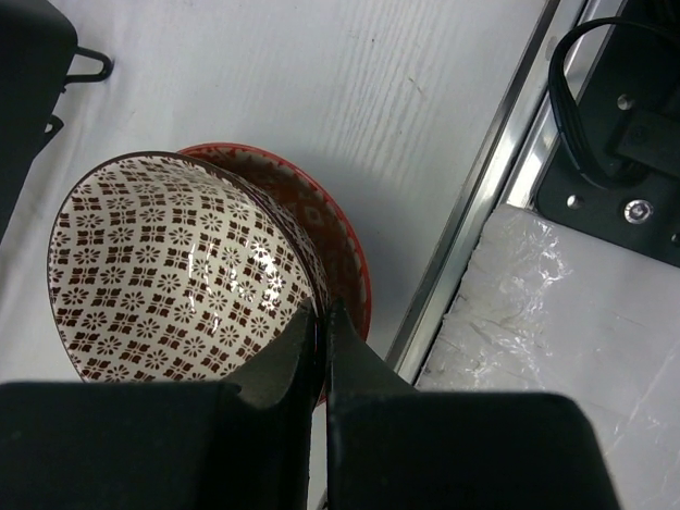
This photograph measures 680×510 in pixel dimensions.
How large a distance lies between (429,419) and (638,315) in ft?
0.597

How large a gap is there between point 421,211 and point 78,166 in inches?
7.95

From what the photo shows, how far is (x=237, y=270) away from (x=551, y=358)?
14.4 cm

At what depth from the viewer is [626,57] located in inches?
6.09

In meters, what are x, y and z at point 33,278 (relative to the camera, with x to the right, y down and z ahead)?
(-0.202, 0.016, 0.278)

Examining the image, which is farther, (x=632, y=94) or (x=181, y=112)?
(x=181, y=112)

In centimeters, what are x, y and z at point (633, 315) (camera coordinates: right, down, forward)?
(12.2, 2.5, 17.2)

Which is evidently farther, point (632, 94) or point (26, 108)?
point (26, 108)

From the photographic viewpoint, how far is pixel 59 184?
25.7 centimetres

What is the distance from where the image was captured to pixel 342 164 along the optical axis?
0.669 ft

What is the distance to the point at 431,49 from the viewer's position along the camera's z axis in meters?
0.183

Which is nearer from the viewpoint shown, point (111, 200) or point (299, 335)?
point (299, 335)

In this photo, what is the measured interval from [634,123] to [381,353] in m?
0.146

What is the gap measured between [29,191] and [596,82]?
0.311 m

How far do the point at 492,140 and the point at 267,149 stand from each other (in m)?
0.107

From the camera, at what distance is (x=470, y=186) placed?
18.9cm

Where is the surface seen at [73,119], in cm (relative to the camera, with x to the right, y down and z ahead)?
(-15.3, -7.8, 24.4)

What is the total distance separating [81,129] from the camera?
24.4 centimetres

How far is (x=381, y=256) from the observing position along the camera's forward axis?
0.207 meters

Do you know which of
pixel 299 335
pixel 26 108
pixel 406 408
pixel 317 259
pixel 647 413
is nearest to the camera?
pixel 406 408

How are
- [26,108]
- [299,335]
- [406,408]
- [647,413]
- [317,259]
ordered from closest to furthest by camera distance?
1. [406,408]
2. [299,335]
3. [317,259]
4. [647,413]
5. [26,108]

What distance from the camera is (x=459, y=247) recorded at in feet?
0.636

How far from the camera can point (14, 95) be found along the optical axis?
0.643ft
